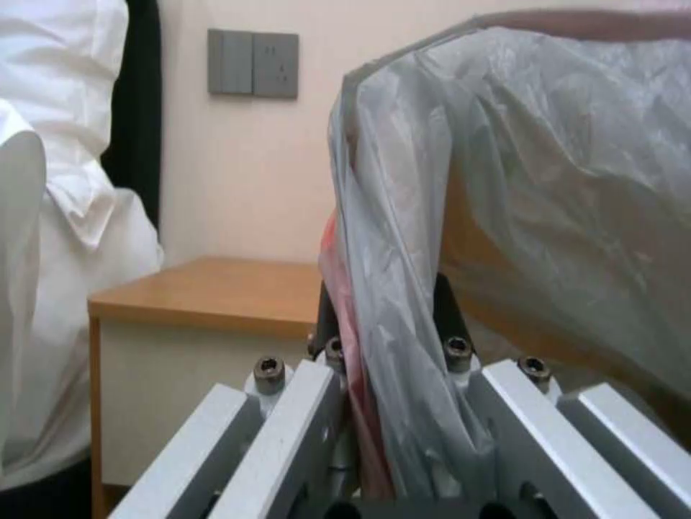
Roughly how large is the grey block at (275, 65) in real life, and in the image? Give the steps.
Physical span ≈ 8.5 cm
Opposite edges: (253, 65), (298, 65)
Span in pixels = 298 − 253 = 45 px
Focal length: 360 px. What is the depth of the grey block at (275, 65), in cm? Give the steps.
Depth = focal length × physical span ÷ span in pixels = 360 × 8.5 ÷ 45 = 68.0 cm
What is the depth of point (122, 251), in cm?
55.6
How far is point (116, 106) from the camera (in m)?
0.61
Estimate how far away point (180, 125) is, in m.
0.69
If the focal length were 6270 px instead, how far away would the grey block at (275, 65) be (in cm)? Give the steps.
Depth = focal length × physical span ÷ span in pixels = 6270 × 8.5 ÷ 45 = 1184.3 cm
